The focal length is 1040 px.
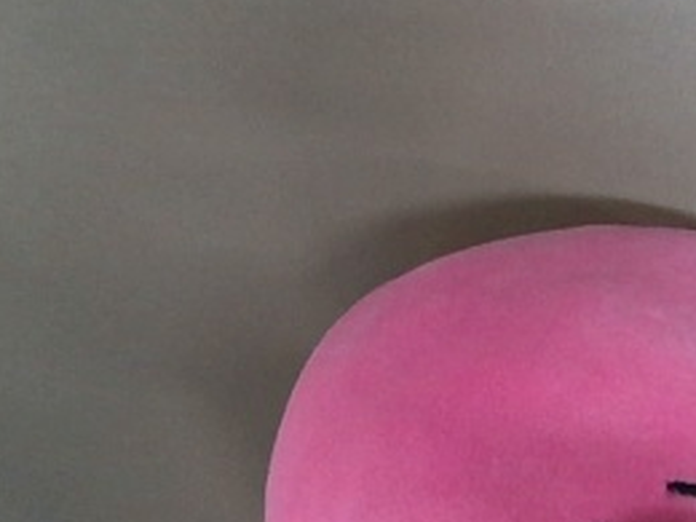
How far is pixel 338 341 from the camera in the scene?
23.8cm

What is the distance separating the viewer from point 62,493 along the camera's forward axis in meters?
0.34

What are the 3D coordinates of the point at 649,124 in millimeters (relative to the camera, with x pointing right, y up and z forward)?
(80, 36, 268)

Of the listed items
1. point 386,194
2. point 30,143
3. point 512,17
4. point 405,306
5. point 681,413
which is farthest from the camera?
point 30,143

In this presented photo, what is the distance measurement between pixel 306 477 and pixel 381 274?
89 mm

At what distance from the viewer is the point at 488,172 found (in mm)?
282

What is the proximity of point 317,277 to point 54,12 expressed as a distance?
0.10m

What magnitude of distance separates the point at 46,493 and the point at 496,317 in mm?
191

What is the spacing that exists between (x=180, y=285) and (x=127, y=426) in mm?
51

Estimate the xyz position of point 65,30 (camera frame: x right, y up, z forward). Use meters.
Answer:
(-0.073, 0.061, 0.300)

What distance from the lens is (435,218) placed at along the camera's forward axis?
0.949 feet

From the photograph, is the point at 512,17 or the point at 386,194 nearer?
the point at 512,17

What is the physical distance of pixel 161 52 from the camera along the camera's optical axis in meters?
0.29

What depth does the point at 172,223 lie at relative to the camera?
0.31 meters

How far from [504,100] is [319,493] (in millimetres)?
119

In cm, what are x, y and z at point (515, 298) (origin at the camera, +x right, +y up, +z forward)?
(3.5, -0.8, 21.5)

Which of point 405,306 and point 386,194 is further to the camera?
point 386,194

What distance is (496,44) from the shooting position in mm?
273

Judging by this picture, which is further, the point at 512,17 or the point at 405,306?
the point at 512,17

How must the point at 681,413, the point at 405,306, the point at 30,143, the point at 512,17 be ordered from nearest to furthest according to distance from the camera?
the point at 681,413 → the point at 405,306 → the point at 512,17 → the point at 30,143

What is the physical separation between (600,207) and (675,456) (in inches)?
4.26

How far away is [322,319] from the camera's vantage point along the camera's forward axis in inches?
12.05

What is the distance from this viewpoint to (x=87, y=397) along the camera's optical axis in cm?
33.2
